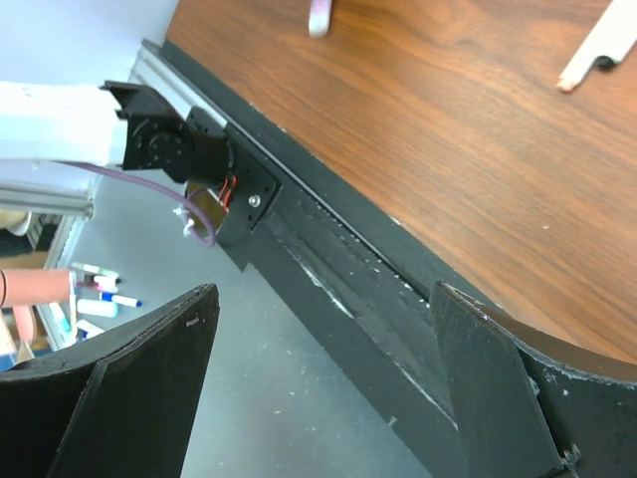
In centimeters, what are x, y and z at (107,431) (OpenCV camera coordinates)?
(-4.3, 3.7, 7.6)

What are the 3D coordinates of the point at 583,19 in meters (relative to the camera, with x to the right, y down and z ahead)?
(0.190, -0.167, 0.285)

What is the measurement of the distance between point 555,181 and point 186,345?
28.8cm

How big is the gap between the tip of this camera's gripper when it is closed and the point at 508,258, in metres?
0.217

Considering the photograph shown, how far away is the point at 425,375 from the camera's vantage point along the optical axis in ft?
1.117

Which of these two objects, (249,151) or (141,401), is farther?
(249,151)

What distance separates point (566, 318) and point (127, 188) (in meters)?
0.626

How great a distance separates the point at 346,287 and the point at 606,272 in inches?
8.42

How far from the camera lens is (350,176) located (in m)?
0.397

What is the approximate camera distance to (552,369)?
0.070 m

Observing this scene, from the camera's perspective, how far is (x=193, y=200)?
1.733 ft

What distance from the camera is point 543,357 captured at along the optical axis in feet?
0.259

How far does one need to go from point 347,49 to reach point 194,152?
0.195 metres

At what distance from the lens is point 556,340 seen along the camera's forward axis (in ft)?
0.298

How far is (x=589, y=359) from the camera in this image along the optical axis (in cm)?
7.8

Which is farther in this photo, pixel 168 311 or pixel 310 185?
pixel 310 185

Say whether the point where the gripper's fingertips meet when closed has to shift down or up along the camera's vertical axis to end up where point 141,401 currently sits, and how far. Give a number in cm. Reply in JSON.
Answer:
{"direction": "down", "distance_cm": 1.8}

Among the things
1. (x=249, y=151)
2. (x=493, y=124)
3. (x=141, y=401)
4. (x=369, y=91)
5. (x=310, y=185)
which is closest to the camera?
(x=141, y=401)

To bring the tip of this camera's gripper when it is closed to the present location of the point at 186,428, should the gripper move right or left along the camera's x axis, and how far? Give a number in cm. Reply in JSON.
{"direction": "left", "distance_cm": 4.1}

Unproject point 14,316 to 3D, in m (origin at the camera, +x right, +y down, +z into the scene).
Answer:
(-1.712, 0.389, 2.121)

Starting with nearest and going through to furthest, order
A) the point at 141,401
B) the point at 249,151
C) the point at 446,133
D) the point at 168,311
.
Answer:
the point at 141,401, the point at 168,311, the point at 446,133, the point at 249,151

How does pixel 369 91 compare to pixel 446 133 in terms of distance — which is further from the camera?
pixel 369 91

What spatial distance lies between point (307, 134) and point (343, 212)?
101 mm

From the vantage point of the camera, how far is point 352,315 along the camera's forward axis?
1.259ft

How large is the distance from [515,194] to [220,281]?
34.9 centimetres

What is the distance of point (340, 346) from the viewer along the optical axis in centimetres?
38.9

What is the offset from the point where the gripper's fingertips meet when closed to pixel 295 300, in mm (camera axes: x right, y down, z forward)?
(-32, 42, 275)
